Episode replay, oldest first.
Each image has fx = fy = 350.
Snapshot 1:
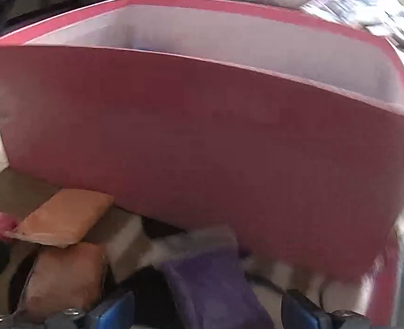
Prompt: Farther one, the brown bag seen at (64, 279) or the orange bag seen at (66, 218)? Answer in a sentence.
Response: My answer is the orange bag.

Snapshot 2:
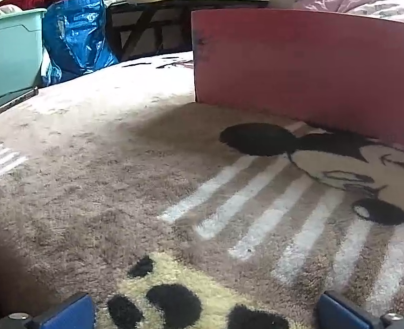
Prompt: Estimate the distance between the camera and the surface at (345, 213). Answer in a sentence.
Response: It's 0.181 m away.

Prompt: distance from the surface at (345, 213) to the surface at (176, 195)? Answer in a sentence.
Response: That's roughly 0.099 m.

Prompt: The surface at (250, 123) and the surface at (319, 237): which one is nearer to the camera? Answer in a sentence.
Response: It looks like the surface at (319, 237) is nearer.

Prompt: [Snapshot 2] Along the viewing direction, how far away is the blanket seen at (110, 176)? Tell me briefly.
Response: Somewhere near 0.237 m.

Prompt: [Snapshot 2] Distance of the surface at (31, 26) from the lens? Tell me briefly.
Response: Around 1.077 m.

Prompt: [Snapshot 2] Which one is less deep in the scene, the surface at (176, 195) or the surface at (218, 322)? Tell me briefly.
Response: Should be the surface at (218, 322).

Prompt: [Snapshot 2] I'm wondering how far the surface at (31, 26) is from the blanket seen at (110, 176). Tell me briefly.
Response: Just about 1.127 m.

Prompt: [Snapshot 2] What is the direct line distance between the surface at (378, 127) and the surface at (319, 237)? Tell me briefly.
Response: Around 0.168 m.

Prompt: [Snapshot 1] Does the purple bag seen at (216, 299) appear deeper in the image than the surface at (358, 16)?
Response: nope

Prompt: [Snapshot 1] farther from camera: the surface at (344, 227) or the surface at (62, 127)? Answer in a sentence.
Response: The surface at (62, 127) is the farther one.

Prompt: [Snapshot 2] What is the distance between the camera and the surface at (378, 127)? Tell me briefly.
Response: Depth: 0.281 m.

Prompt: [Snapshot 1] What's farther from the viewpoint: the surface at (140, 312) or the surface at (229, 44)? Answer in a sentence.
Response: I think the surface at (229, 44).

